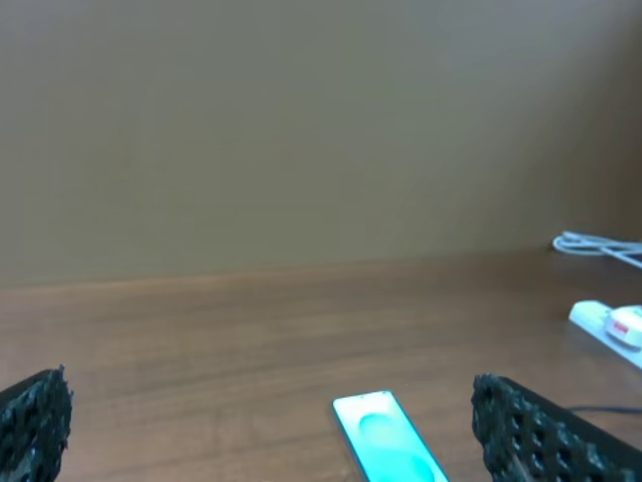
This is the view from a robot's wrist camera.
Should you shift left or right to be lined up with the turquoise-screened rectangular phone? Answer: right
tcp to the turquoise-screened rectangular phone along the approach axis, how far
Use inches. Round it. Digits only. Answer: 8
